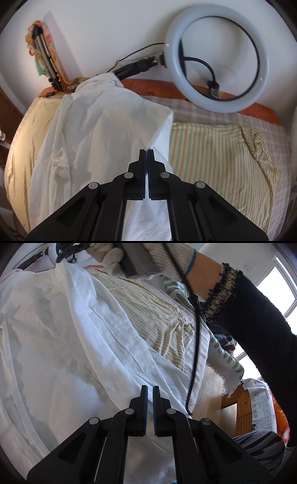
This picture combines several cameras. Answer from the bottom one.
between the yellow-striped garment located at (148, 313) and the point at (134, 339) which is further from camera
yellow-striped garment located at (148, 313)
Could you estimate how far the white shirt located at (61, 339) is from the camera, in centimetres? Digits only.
11.9
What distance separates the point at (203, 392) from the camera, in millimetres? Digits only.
854
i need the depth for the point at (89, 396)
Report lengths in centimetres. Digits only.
10.7
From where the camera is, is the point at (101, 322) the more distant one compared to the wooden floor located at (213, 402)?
nope
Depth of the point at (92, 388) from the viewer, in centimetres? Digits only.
11.4
